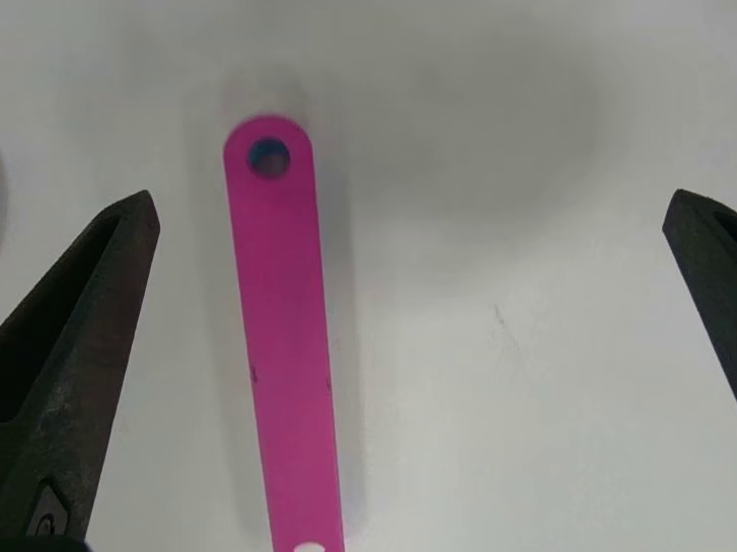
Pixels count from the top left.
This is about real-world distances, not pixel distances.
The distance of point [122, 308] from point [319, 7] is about 8.1 centimetres.
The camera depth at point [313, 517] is 18.3 centimetres.
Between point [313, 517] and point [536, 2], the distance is 14.4 centimetres.
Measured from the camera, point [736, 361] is 10.0 centimetres away.
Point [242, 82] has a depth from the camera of 14.7 centimetres.
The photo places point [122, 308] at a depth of 10.4 centimetres.
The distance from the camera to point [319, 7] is 14.3 centimetres.
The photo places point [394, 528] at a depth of 20.0 centimetres.
